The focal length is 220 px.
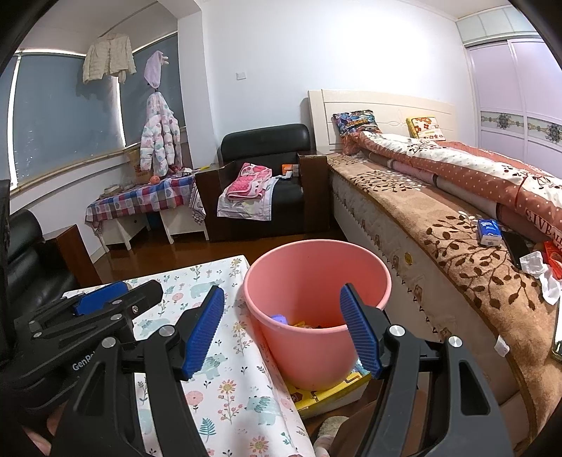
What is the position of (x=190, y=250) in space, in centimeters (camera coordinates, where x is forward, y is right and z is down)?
(155.7, -70.2, 14.3)

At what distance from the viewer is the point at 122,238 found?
1660mm

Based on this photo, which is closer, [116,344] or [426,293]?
[116,344]

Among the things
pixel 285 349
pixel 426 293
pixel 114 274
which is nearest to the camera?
pixel 285 349

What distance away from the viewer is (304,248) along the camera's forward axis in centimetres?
41.3

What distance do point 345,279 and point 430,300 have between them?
0.800ft

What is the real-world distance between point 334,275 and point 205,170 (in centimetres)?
134.5

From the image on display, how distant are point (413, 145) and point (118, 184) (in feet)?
9.016

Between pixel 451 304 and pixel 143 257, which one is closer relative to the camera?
pixel 451 304

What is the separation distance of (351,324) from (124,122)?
115.55 inches

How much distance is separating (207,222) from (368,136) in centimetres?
131.4

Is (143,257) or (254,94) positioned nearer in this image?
(143,257)

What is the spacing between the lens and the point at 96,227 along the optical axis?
154.6 centimetres

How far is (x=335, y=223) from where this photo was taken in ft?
4.991

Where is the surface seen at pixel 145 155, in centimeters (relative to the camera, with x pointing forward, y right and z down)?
(146.3, -113.2, -63.1)

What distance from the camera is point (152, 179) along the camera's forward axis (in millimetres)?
1486

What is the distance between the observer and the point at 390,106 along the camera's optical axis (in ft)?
5.381

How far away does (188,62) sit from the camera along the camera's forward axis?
1483mm

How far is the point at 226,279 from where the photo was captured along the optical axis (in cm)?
38.6

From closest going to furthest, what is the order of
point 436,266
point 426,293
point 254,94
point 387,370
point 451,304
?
point 387,370 < point 451,304 < point 436,266 < point 426,293 < point 254,94

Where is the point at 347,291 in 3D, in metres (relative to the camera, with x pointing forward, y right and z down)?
(0.110, 0.035, 0.032)

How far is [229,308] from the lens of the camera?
1.039 ft

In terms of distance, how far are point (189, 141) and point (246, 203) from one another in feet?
3.505
